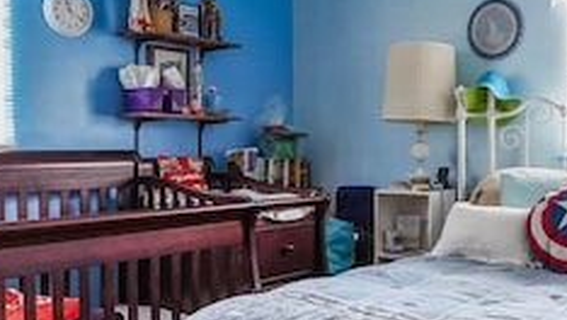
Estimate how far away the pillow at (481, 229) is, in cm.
279.3
